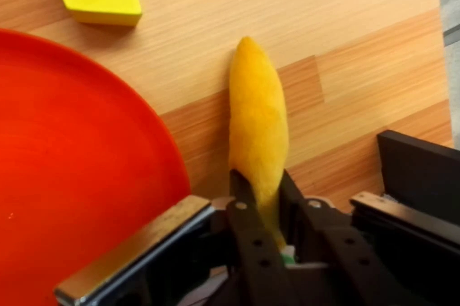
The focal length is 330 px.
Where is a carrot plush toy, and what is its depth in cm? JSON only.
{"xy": [258, 110], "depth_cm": 15.3}
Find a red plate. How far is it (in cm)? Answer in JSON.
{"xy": [30, 151], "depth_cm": 16.6}
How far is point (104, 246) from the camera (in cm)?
18.8
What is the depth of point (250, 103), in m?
0.155
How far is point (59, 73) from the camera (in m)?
0.156
